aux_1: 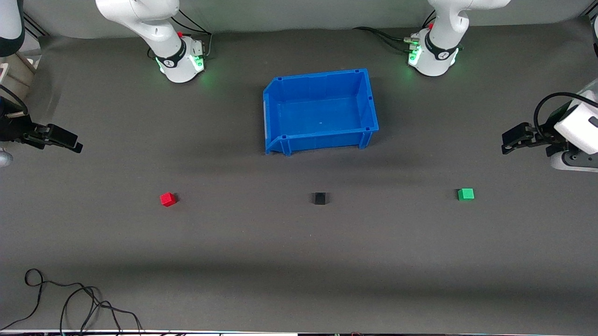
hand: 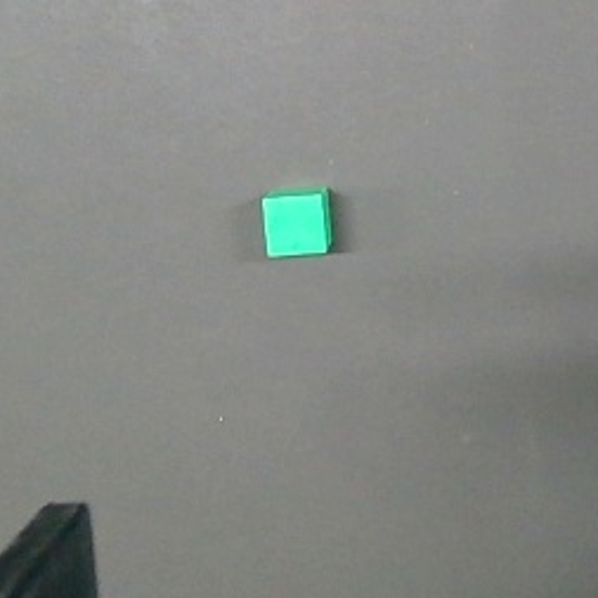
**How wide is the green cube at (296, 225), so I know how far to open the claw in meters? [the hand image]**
0.041 metres.

